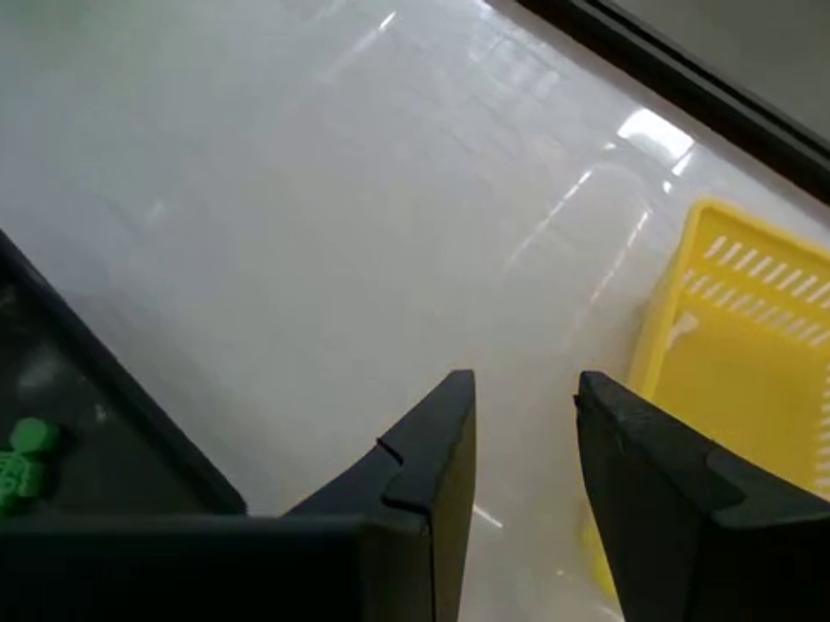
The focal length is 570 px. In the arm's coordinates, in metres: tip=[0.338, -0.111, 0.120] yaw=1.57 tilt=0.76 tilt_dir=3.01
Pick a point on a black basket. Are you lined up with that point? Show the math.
Black basket: pixel (26, 365)
Going straight down, the gripper lands at: (475, 471)
Gap right in the picture ≈ -0.171 m
Gap up in the picture ≈ 0.034 m
Picture right, in the arm's axes = (cos(yaw), sin(yaw)) = (cos(1.57), sin(1.57)) = (0.001, 1.000)
Picture up, in the arm's axes = (-sin(yaw), cos(yaw)) = (-1.000, 0.001)
Move = gap right × picture right + gap up × picture up = -0.171 × (0.001, 1.000) + 0.034 × (-1.000, 0.001) = (-0.034, -0.171) m
Target = tip + move = (0.338, -0.111) + (-0.034, -0.171) = (0.304, -0.282) m
Length of the move = √((-0.034)² + (-0.171)²) = 0.174 m
Lined up (within 0.02 m)? 0.174 ≥ 0.02, so no
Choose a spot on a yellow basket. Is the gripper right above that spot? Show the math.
Yellow basket: pixel (791, 360)
Going straight down, the gripper lands at: (475, 471)
Gap right in the picture ≈ 0.150 m
Gap up in the picture ≈ 0.052 m
Picture right, in the arm's axes = (cos(yaw), sin(yaw)) = (cos(1.57), sin(1.57)) = (0.001, 1.000)
Picture up, in the arm's axes = (-sin(yaw), cos(yaw)) = (-1.000, 0.001)
Move = gap right × picture right + gap up × picture up = 0.150 × (0.001, 1.000) + 0.052 × (-1.000, 0.001) = (-0.052, 0.150) m
Target = tip + move = (0.338, -0.111) + (-0.052, 0.150) = (0.286, 0.039) m
Length of the move = √((-0.052)² + 0.150²) = 0.159 m
Lined up (within 0.02 m)? 0.159 ≥ 0.02, so no
